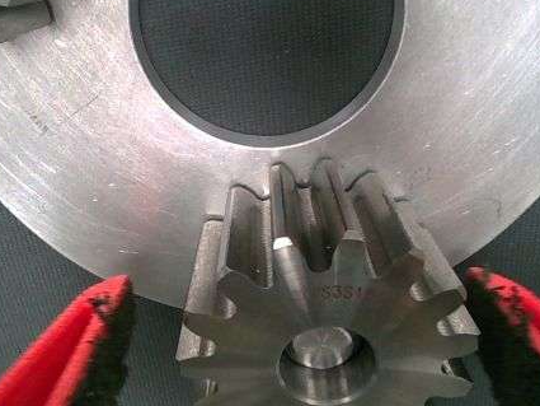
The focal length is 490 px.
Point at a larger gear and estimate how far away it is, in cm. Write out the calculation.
Position in the image: (328, 321)
Endpoints: (189, 293), (476, 342)
Apparent size = √((476 - 189)² + (342 - 293)²) = 291 px
True size ≈ 4.7 cm
Depth = focal length × true size / apparent size = 490 × 4.7 / 291 = 7.9 cm
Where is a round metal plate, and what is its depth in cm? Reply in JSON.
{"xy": [520, 26], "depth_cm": 8.9}
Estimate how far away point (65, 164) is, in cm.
9.9
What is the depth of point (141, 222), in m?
0.104
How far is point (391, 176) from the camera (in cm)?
10.1
